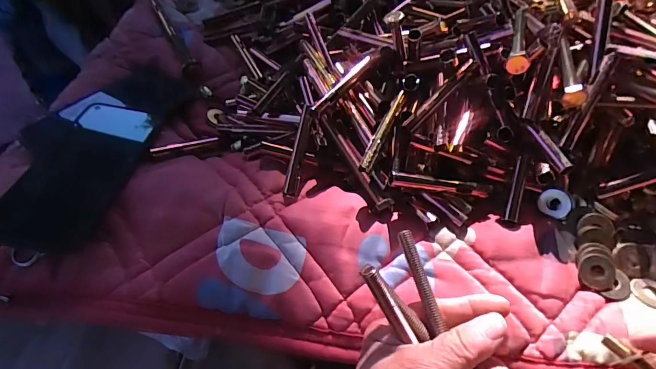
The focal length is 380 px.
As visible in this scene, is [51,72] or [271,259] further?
[51,72]

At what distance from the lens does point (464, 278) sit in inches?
11.01

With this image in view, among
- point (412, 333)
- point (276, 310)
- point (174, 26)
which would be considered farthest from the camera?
point (174, 26)

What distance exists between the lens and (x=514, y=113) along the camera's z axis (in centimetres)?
31.8

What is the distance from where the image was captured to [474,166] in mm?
324

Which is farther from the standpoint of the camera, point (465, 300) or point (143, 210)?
point (143, 210)

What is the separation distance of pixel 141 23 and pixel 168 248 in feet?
1.094

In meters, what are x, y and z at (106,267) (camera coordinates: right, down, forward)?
(-0.167, 0.062, 0.282)

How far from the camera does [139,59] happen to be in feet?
1.412

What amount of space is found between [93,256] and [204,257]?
8.5cm

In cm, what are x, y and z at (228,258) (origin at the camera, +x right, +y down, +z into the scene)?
(-7.4, 5.5, 28.0)

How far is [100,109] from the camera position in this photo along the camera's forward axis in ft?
1.220

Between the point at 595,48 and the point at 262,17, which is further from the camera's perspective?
the point at 262,17

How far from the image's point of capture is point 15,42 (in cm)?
96.1

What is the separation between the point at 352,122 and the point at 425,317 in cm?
17.3

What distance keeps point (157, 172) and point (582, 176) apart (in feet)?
1.177

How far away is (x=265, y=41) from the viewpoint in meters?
0.449

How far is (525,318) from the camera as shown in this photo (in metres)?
0.268

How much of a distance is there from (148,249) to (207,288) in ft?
0.190

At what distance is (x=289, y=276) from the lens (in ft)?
0.939

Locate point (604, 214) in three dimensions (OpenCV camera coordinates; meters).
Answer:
(0.213, 0.023, 0.290)

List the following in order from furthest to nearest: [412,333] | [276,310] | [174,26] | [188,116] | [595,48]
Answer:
[174,26] > [188,116] > [595,48] > [276,310] > [412,333]

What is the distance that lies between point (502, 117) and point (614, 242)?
12.9 cm
